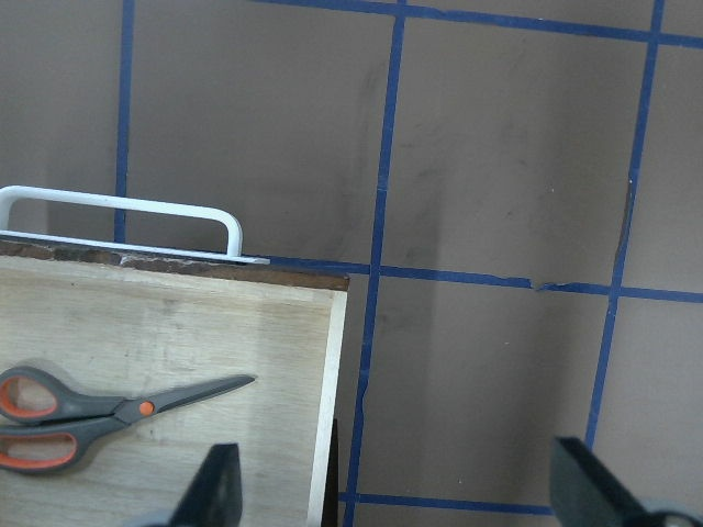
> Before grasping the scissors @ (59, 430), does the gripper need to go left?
yes
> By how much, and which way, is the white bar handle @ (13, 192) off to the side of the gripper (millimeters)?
left 238 millimeters
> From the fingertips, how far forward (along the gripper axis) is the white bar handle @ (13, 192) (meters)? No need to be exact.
approx. 0.18 meters
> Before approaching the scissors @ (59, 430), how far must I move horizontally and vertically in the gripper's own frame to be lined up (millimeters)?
left 226 millimeters, down 82 millimeters
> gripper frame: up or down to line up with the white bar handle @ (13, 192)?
up
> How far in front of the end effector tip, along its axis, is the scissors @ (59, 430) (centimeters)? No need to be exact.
approx. 20 centimeters
